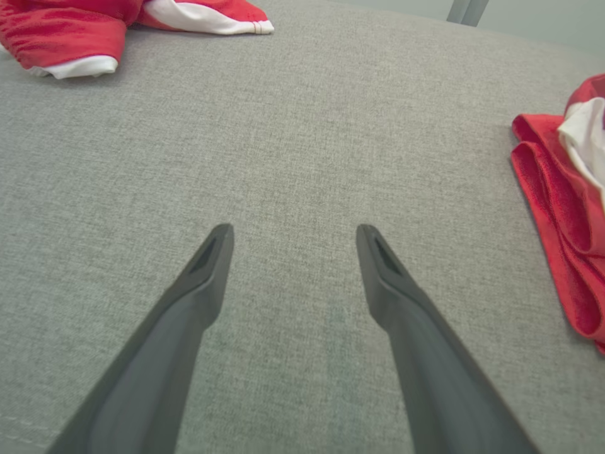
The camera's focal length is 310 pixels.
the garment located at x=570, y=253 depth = 14.2 cm
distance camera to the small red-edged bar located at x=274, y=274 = no small red-edged bar in view
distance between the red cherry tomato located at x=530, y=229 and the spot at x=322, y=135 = not visible
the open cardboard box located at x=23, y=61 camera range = no open cardboard box in view
